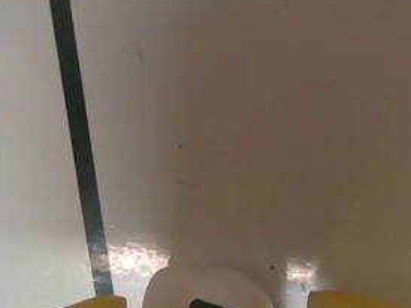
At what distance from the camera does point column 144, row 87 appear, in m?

0.097

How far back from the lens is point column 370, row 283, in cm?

9.8

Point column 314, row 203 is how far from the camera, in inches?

3.8

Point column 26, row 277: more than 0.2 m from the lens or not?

no

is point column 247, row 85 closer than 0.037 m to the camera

no

